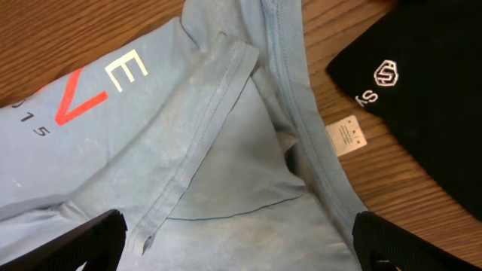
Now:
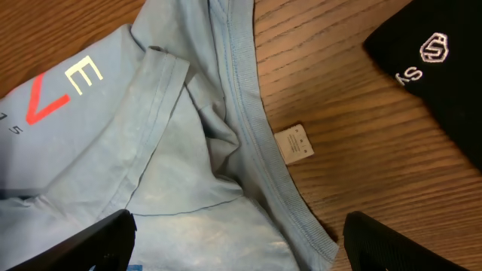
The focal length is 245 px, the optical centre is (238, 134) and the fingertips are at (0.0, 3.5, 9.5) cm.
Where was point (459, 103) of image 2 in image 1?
[411, 121]
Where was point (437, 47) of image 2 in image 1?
[388, 73]
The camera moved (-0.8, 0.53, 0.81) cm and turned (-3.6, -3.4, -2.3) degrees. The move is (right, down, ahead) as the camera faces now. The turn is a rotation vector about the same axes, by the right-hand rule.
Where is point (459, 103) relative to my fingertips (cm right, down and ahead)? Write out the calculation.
Same point in image 1: (411, 121)
Lens distortion: small
Without the rotation = (411, 121) rotated by (3.6, 3.4, 2.3) degrees = (435, 112)
Parallax in x = 435 - 459 = -24 px
Pixels from centre = 435 - 238 = 197 px
Depth = (focal length * move right - pixels from centre * move ahead) / parallax = (245 * (-0.8) - 197 * 0.81) / (-24) = (-196 - 159.57) / (-24) = -355.57 / (-24) = 14.8 cm
Right of the camera: about 13.5 cm
Down from the camera: about -1.9 cm
Offset = (right, down, depth) - fingertips = (13.5, -1.9, 14.8) - (0.0, 3.5, 9.5) = (13.5, -5.4, 5.3) cm
If I closed now, would that point be between the fingertips? no
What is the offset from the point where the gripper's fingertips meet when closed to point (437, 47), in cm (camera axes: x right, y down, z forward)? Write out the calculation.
Same point in image 1: (388, 73)
Lens distortion: small
Without the rotation = (388, 73) rotated by (3.6, 3.4, 2.3) degrees = (415, 60)
Parallax in x = 415 - 437 = -22 px
Pixels from centre = 415 - 238 = 177 px
Depth = (focal length * move right - pixels from centre * move ahead) / parallax = (245 * (-0.8) - 177 * 0.81) / (-22) = (-196 - 143.37) / (-22) = -339.37 / (-22) = 15.4 cm
Right of the camera = (x - centre x) * depth / focal length = (437 - 238) * 15.4 / 245 = 12.5 cm
Down from the camera = (y - centre y) * depth / focal length = (47 - 134) * 15.4 / 245 = -5.5 cm
Offset = (right, down, depth) - fingertips = (12.5, -5.5, 15.4) - (0.0, 3.5, 9.5) = (12.5, -9.0, 5.9) cm
If I closed now, would that point be between the fingertips? no
